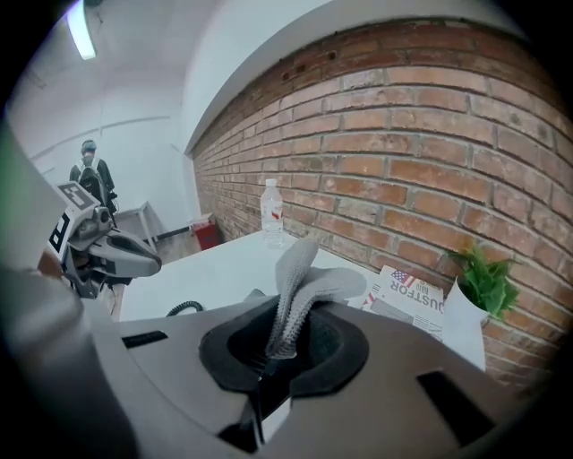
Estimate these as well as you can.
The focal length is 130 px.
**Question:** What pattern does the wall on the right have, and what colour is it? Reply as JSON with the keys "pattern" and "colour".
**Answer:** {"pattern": "rows of bricks with mortar lines", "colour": "reddish brown"}

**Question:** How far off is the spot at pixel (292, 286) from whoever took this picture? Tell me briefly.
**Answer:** Somewhere near 3.6 inches.

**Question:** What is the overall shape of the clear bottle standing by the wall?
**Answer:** It is roughly cylindrical, narrowing to a small cap at the top.

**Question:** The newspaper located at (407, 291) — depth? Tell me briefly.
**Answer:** Somewhere near 8.6 inches.

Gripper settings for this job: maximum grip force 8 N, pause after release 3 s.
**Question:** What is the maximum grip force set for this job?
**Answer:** 8 N

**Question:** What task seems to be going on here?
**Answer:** A gripper seems to be picking up or moving a light grey piece of cloth above a white table.

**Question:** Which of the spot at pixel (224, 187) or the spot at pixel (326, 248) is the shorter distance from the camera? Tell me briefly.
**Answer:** The spot at pixel (326, 248), it seems.

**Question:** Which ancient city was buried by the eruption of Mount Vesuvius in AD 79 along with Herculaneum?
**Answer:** Pompeii was buried along with Herculaneum.

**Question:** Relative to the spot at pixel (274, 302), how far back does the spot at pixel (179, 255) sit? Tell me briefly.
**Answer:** 59.3 inches farther.

